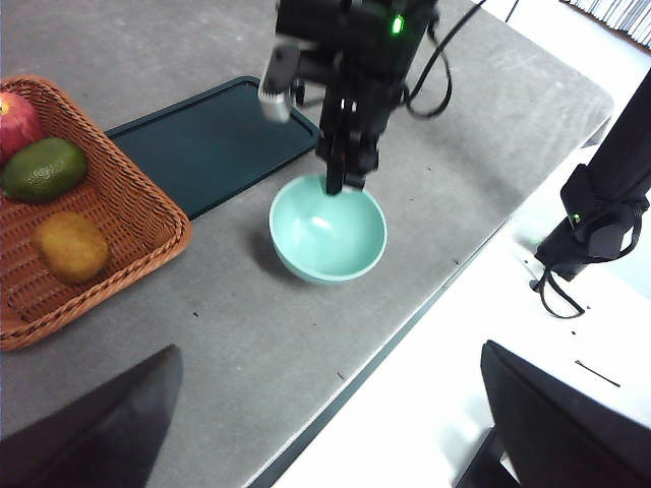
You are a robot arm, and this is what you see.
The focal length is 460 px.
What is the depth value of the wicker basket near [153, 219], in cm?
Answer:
46.9
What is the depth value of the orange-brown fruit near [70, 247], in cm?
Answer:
41.9
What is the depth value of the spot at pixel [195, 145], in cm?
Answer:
59.6
